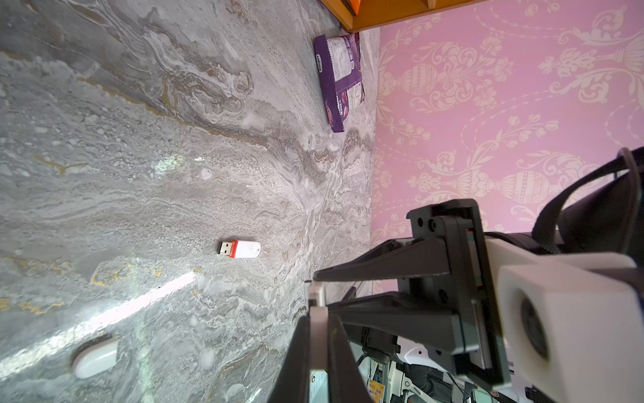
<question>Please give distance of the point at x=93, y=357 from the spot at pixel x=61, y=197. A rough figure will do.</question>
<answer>Approx. 10 cm.</answer>
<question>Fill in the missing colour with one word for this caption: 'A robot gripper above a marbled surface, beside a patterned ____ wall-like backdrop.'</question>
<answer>Pink</answer>
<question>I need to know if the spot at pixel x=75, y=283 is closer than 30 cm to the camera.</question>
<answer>Yes.</answer>
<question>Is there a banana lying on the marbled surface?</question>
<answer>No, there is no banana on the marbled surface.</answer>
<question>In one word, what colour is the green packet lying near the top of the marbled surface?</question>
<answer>Purple</answer>
